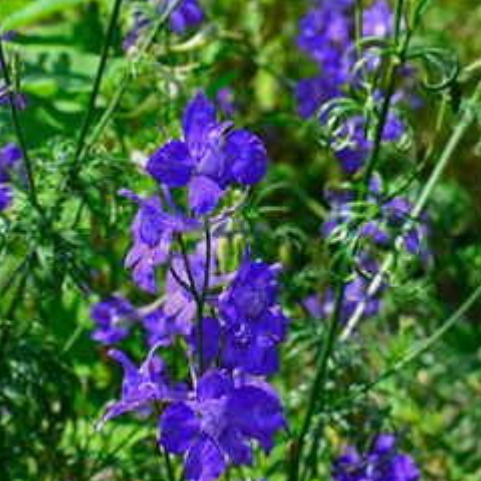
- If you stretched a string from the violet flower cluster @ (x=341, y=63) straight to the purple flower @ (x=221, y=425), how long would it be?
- Roughly 7.9 inches.
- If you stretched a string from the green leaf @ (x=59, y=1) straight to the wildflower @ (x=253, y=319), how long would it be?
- Roughly 6.6 inches.
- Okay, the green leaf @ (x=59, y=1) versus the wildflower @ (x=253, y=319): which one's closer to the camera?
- I'd say the wildflower.
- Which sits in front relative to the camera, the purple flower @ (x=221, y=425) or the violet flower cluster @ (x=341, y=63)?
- The closer one is the purple flower.
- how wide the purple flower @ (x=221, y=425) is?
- Close to 0.9 inches.
